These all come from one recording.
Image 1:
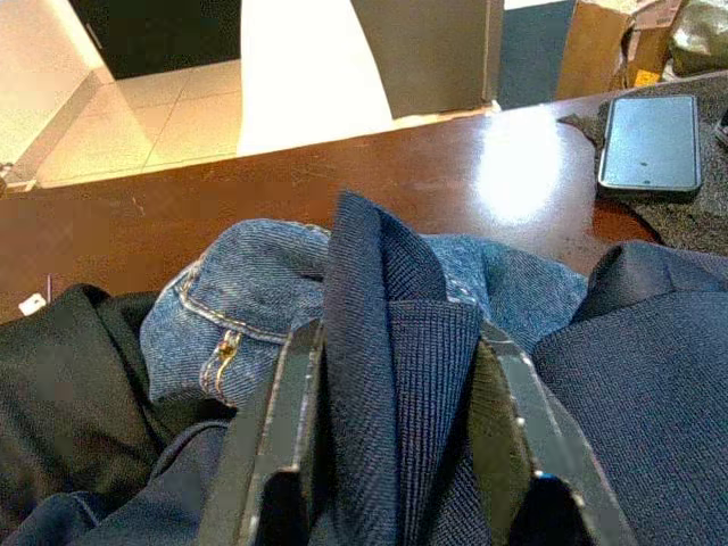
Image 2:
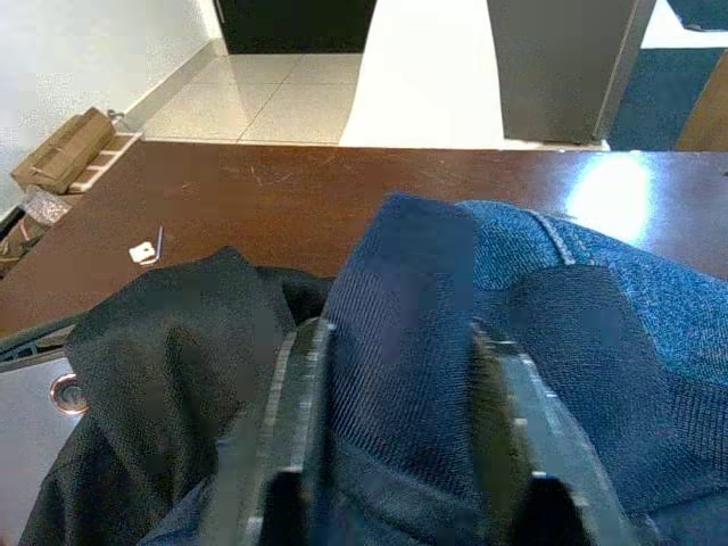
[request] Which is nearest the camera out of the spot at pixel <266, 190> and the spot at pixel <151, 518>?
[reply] spot at pixel <151, 518>
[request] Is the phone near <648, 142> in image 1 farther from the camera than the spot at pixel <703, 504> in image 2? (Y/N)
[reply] Y
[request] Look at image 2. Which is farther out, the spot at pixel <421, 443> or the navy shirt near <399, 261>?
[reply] navy shirt near <399, 261>
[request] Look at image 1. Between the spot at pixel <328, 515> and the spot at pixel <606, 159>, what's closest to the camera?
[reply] spot at pixel <328, 515>
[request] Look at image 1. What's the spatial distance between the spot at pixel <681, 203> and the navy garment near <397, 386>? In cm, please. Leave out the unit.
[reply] 40.4
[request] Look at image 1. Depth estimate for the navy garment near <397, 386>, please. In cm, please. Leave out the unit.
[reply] 8.3
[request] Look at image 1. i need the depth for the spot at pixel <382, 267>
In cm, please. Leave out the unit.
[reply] 10.1
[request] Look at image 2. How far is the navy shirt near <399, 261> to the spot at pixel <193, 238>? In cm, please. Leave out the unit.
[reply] 35.6
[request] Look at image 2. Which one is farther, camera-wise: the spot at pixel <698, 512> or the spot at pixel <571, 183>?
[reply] spot at pixel <571, 183>
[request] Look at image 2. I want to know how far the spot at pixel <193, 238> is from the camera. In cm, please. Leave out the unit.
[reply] 42.6
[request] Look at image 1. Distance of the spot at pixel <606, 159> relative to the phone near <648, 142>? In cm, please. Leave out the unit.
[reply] 4.3
